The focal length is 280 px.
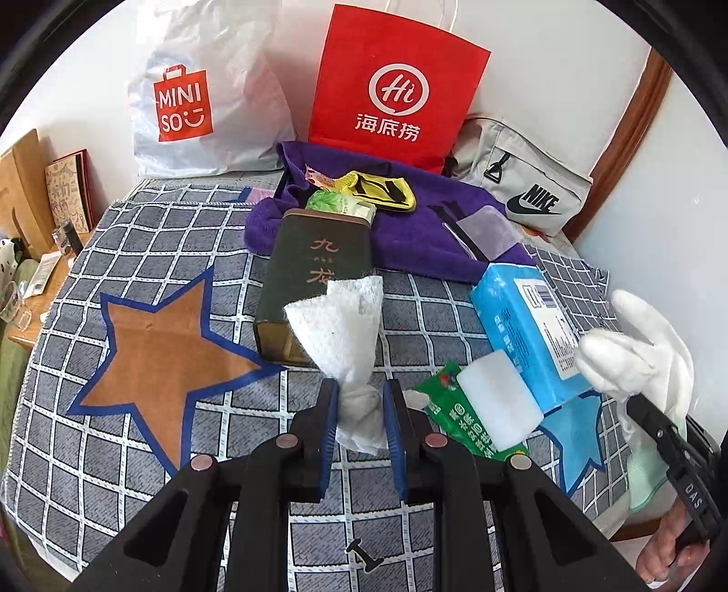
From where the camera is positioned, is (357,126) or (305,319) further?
(357,126)

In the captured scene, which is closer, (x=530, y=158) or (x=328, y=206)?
(x=328, y=206)

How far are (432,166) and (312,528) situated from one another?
490mm

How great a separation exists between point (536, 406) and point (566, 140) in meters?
0.650

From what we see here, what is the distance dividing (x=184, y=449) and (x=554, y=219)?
67.4 cm

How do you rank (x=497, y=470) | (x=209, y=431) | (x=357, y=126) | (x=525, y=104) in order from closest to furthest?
(x=497, y=470) → (x=209, y=431) → (x=357, y=126) → (x=525, y=104)

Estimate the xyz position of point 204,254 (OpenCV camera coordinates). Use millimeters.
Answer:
(-160, -64, 252)

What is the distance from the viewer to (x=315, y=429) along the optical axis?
8.5 cm

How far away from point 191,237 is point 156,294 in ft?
0.267

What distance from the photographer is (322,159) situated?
0.367 metres

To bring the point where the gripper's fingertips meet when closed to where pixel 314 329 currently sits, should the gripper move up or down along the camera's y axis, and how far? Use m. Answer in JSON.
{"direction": "up", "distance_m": 0.029}

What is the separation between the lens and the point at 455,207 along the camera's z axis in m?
0.416

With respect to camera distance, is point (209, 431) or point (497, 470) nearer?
point (497, 470)

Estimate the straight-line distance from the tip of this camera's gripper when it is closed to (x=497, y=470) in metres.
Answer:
0.077

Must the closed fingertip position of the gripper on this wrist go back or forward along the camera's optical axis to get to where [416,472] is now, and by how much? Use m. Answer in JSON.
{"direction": "back", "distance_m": 0.061}

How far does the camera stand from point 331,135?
0.357 metres

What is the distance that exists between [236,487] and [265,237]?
23.0cm

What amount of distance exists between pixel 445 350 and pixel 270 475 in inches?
8.67

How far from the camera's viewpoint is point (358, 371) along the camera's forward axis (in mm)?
125

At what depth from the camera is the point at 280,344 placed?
0.186 metres

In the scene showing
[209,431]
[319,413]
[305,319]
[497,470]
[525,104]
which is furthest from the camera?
[525,104]

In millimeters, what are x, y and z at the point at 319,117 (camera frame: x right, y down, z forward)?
(-59, -291, 332)

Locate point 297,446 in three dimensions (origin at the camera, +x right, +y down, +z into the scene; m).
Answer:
(-0.018, 0.038, 0.074)

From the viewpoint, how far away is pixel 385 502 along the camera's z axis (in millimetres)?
169

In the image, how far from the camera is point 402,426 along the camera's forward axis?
8.8 centimetres

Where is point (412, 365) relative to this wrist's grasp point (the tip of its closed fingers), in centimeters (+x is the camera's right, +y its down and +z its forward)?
(4.6, 0.8, 10.8)

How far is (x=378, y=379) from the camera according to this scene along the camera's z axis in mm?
224
